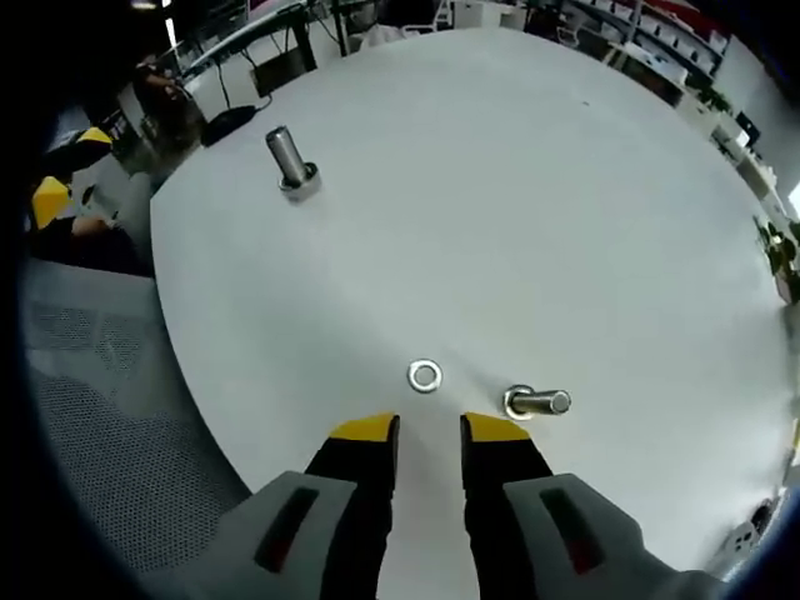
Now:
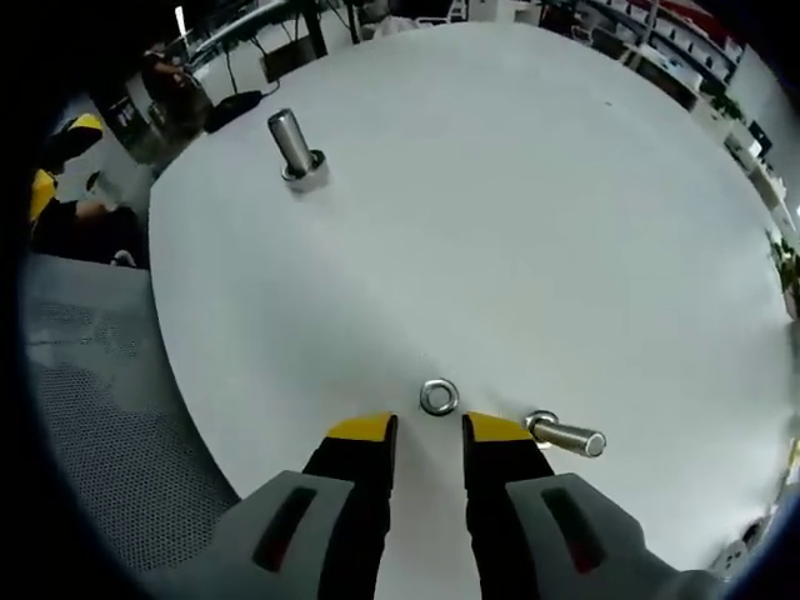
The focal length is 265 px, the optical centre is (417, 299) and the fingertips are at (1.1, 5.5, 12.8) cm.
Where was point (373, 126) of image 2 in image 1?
[361, 138]
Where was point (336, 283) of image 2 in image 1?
[331, 282]
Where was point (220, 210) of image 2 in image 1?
[221, 219]
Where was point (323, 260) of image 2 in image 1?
[318, 262]
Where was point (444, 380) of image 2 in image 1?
[429, 361]
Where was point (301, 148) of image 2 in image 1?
[296, 161]
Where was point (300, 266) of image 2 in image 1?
[298, 268]
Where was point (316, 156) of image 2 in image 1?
[310, 168]
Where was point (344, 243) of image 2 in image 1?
[336, 246]
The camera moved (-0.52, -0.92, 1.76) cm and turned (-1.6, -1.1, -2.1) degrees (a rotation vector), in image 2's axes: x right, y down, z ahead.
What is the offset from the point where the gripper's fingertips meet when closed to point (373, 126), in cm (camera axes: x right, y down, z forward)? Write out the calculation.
Same point in image 1: (361, 138)
Lens distortion: too large to triangulate
Depth by eye ≈ 20.8 cm
Right of the camera ≈ -4.1 cm
Down from the camera ≈ -16.2 cm
From the fingertips = (right, down, depth) - fingertips = (-4.1, -16.2, 20.8) - (1.1, 5.5, 12.8) = (-5.2, -21.7, 8.0) cm
Between the fingers? no
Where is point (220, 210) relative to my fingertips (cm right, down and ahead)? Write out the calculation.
Same point in image 1: (221, 219)
Lens distortion: large, but it mostly cancels out here
Corrected for the turn = (221, 219) rotated by (1.6, 1.1, 2.1) degrees = (230, 205)
Disparity in x = 230 - 220 = 10 px
Pixels from centre = 230 - 417 = -187 px
Depth = (focal length × move right - pixels from centre × move ahead) / disparity = (265 × (-0.52) - (-187) × 1.76) / 10 = (-137.8 - (-329.12)) / 10 = 191.32 / 10 = 19.1 cm
Right of the camera ≈ -18.8 cm
Down from the camera ≈ -8.5 cm
From the fingertips = (right, down, depth) - fingertips = (-18.8, -8.5, 19.1) - (1.1, 5.5, 12.8) = (-19.9, -14.0, 6.3) cm
Between the fingers? no
